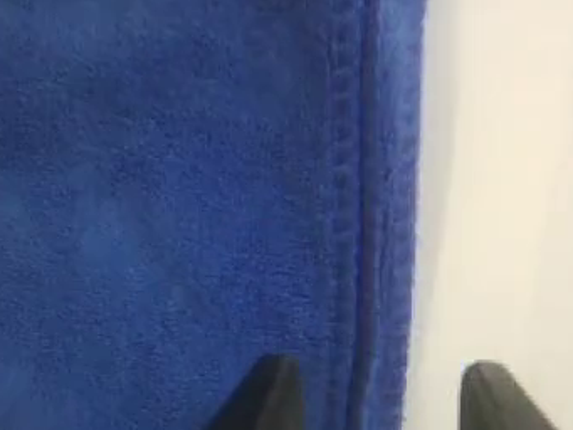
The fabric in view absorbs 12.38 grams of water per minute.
Q: What depth would a depth sensor at the camera report for pixel (236,319)?
A: 179 mm
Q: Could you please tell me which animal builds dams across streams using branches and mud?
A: The beaver
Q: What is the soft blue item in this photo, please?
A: It is a towel or a similar piece of cloth.
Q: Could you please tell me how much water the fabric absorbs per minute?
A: 12.38 grams
Q: the depth at pixel (128,83)?
A: 175 mm
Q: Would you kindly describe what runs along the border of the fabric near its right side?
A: A stitched hem runs along the border, forming raised bands.
Q: How far would I have to move to get from pixel (128,83) to the towel at (96,172) in a straight line?
A: 21 mm
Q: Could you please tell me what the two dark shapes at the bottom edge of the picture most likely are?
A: They are most likely the fingertips of the gripper.
Q: The towel at (96,172) is how far from the camera?
A: 182 mm
